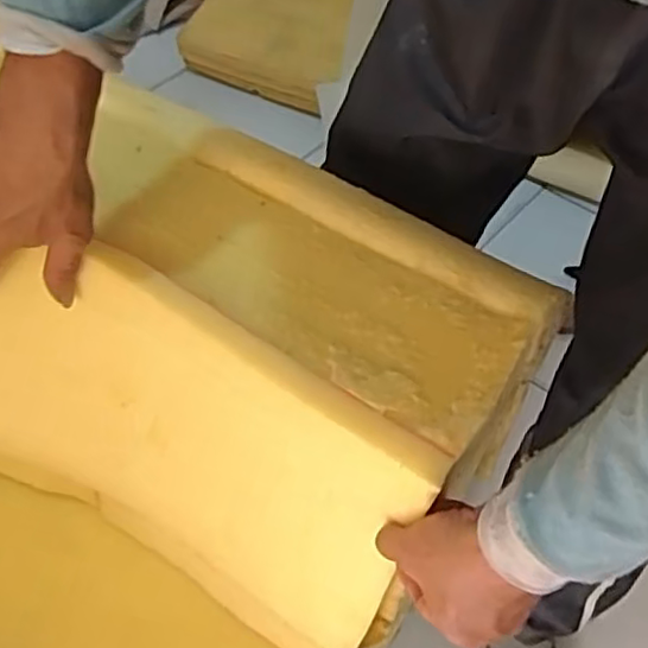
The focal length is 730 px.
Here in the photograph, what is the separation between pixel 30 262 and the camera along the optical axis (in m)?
0.513

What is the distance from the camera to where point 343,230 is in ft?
1.783

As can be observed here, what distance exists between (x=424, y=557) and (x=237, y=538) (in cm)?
27.7

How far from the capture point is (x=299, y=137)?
5.219 ft

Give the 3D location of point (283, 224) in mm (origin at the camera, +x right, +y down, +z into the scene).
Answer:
(-32, -73, 544)

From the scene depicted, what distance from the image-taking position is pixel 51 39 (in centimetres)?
37.8

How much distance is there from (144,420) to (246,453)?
4.01 inches

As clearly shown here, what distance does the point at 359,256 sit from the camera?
0.526m

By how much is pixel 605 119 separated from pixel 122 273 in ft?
1.154

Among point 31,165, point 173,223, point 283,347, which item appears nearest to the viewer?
point 31,165

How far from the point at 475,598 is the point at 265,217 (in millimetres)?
300

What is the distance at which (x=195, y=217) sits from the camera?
1.785 feet

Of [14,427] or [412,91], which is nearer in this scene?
[412,91]

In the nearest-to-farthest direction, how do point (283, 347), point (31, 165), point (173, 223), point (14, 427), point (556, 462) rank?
point (556, 462), point (31, 165), point (283, 347), point (173, 223), point (14, 427)

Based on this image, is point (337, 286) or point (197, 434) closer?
point (337, 286)

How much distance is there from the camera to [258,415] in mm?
513

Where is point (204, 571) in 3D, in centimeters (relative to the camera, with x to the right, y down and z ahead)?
(-12.2, 25.1, 72.5)

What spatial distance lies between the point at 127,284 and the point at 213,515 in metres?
0.259

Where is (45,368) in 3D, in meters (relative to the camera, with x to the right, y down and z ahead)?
(-0.241, 0.038, 0.610)

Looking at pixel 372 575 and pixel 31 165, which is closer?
pixel 31 165

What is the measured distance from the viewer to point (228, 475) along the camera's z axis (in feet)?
1.991

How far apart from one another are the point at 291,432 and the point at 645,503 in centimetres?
23.5

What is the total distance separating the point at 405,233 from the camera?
540 millimetres
